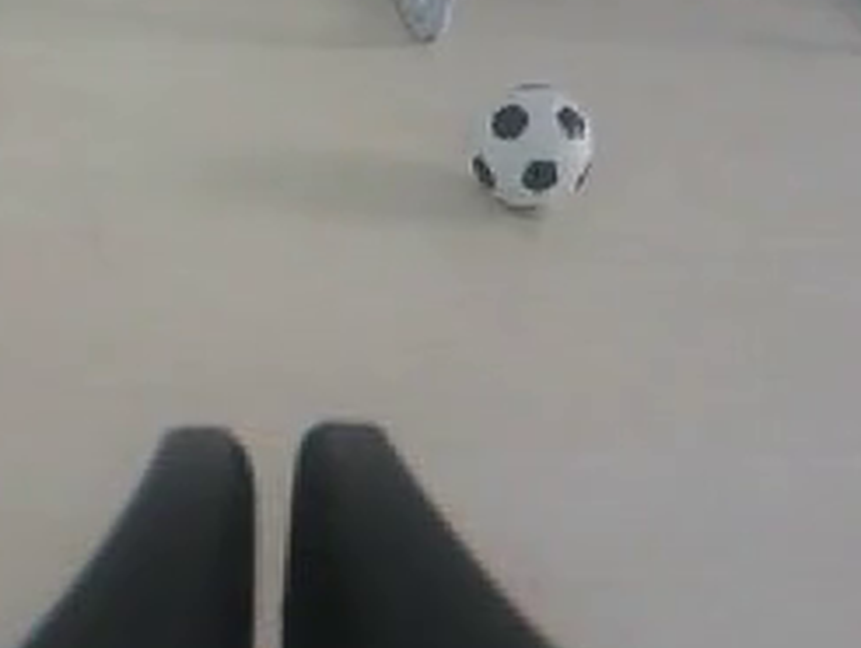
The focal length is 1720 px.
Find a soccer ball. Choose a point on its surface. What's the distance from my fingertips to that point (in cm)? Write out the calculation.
Where the fingertips would meet: pixel (301, 634), depth ≈ 12.0 cm
Soccer ball: pixel (537, 138), depth ≈ 49.5 cm
Forward = object depth − fingertip depth = 49.5 − 12.0 = 37.5 cm
Right of the fingertips ≈ 7.3 cm
Down from the fingertips ≈ -4.2 cm
Total distance = √(forward² + right² + down²) = √(37.5² + 7.3² + (-4.2)²) = 38.4 cm
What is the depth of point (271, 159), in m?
0.516
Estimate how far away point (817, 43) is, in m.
0.632
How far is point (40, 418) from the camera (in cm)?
40.9
